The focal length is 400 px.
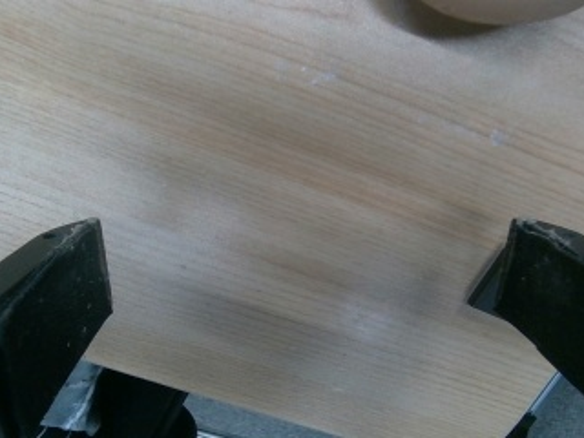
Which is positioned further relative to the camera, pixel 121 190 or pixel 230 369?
pixel 230 369

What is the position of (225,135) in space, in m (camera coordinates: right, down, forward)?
(-0.017, -0.021, 0.102)

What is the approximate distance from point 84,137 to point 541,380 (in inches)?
6.09

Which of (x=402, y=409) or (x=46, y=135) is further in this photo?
(x=402, y=409)

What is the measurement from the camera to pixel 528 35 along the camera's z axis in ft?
0.308

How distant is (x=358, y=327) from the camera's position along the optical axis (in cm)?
12.2

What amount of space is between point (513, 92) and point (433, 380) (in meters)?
0.089

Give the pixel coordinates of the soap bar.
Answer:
(497, 8)

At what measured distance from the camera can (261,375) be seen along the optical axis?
0.129 m

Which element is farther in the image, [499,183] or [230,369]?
[230,369]

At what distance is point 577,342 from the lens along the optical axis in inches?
2.78

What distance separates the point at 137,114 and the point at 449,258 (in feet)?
0.307

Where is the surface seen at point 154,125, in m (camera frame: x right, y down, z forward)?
(-0.036, -0.024, 0.101)

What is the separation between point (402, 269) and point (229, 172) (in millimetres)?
56

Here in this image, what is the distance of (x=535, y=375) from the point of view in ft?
0.418

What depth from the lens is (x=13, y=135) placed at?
10.3cm

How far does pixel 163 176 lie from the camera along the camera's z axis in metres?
0.106

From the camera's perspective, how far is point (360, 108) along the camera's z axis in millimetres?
100
